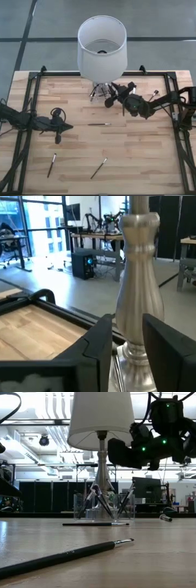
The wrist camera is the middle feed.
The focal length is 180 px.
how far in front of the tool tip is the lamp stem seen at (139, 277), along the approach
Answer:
Something like 87 millimeters.
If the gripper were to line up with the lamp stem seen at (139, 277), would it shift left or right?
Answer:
From what I can see, right.
